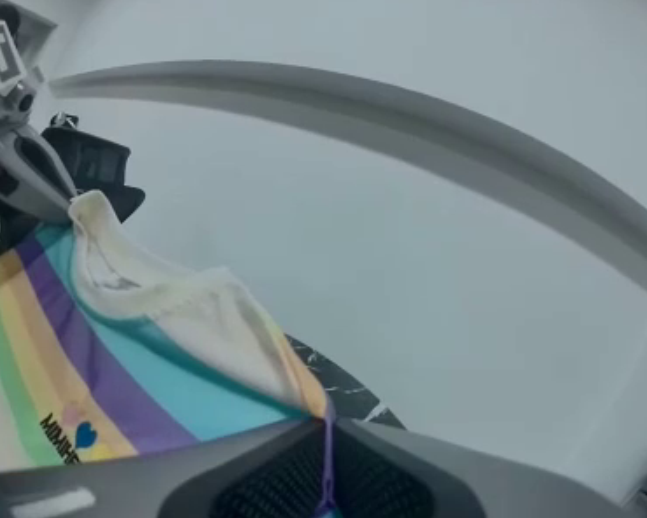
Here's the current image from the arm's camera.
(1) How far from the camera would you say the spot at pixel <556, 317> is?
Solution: 0.65 metres.
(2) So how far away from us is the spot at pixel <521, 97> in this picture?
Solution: 0.58 metres.
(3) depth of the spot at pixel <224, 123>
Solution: 1.08 metres.
